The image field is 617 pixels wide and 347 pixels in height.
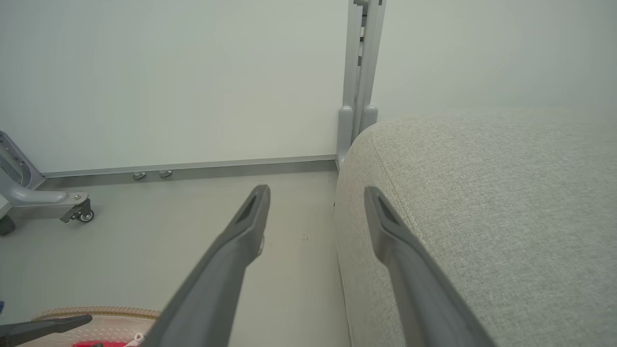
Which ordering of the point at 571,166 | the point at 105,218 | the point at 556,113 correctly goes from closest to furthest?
the point at 571,166
the point at 556,113
the point at 105,218

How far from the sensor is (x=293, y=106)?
602mm

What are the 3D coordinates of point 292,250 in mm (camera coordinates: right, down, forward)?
(-38, 179, 540)

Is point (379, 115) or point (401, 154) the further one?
point (379, 115)

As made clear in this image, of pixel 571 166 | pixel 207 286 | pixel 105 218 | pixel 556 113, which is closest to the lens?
pixel 207 286

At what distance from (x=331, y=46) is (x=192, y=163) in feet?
1.635

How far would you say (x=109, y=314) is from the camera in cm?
31.7

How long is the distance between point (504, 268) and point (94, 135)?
854 millimetres

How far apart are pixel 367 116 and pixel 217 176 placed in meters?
0.492

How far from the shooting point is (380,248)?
0.285 ft

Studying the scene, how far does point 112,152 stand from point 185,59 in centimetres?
36.3

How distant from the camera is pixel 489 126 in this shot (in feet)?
0.924

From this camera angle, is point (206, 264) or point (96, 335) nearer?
point (206, 264)

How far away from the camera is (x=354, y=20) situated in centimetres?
49.2

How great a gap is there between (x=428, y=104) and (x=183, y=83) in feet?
2.017

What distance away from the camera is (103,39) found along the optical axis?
1.548 feet

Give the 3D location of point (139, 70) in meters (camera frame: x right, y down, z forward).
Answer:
(-0.384, -0.232, 0.519)

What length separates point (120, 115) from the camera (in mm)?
580

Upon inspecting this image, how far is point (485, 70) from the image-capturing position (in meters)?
0.566

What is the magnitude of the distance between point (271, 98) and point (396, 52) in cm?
31.1

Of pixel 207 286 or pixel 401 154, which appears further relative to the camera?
pixel 401 154

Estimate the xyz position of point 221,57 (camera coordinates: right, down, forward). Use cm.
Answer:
(-19.5, -25.6, 51.7)

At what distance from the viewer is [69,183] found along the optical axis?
28.50 inches
